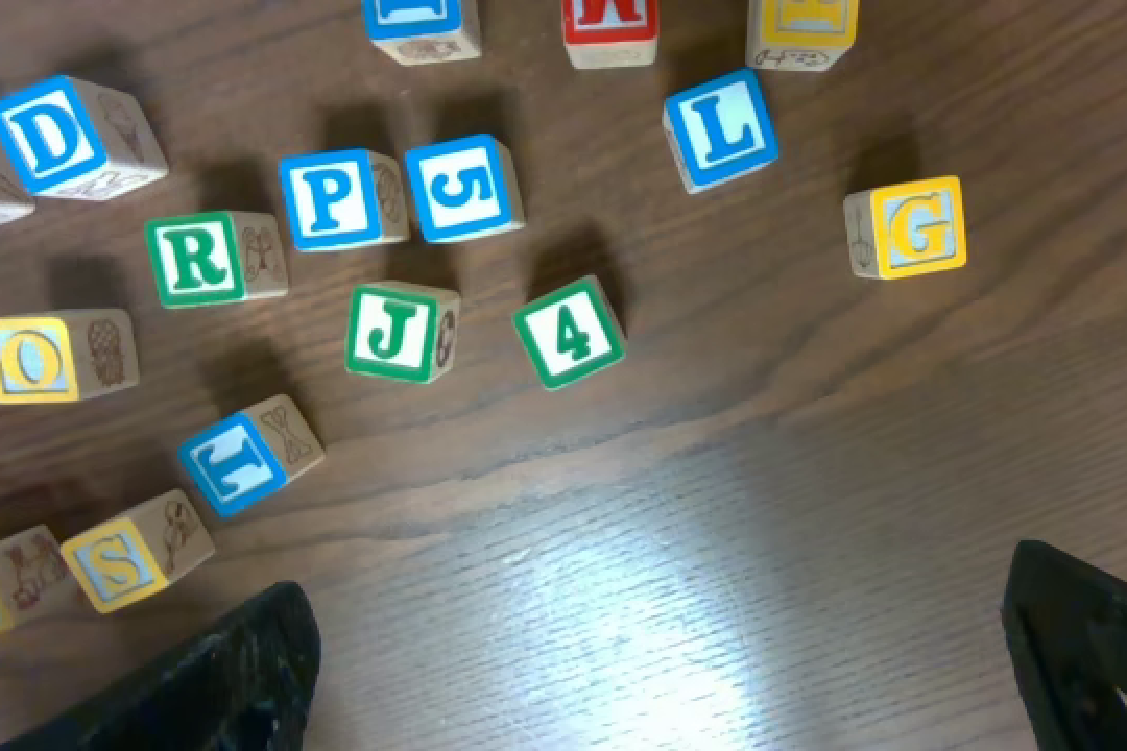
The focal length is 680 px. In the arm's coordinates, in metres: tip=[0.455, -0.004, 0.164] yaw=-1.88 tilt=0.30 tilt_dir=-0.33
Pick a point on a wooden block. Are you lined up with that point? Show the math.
Wooden block: at (63, 357)
Spot straight below the gripper: (638, 405)
Error right in the picture ≈ -0.198 m
Error up in the picture ≈ 0.022 m
Picture right, in the arm's axes = (cos(yaw), sin(yaw)) = (cos(-1.88), sin(-1.88)) = (-0.304, -0.953)
Picture up, in the arm's axes = (-sin(yaw), cos(yaw)) = (0.953, -0.304)
Move = error right × picture right + error up × picture up = -0.198 × (-0.304, -0.953) + 0.022 × (0.953, -0.304) = (0.081, 0.182) m
Target = tip + move = (0.455, -0.004) + (0.081, 0.182) = (0.536, 0.178) m
Distance to move = √(0.081² + 0.182²) = 0.199 m
Lined up (within 0.02 m)? 0.199 ≥ 0.02, so no
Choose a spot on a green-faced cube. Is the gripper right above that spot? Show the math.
Green-faced cube: at (216, 251)
Spot straight below the gripper: (638, 405)
Error right in the picture ≈ -0.141 m
Error up in the picture ≈ 0.058 m
Picture right, in the arm's axes = (cos(yaw), sin(yaw)) = (cos(-1.88), sin(-1.88)) = (-0.304, -0.953)
Picture up, in the arm's axes = (-sin(yaw), cos(yaw)) = (0.953, -0.304)
Move = error right × picture right + error up × picture up = -0.141 × (-0.304, -0.953) + 0.058 × (0.953, -0.304) = (0.098, 0.117) m
Target = tip + move = (0.455, -0.004) + (0.098, 0.117) = (0.553, 0.113) m
Distance to move = √(0.098² + 0.117²) = 0.153 m
Lined up (within 0.02 m)? 0.153 ≥ 0.02, so no
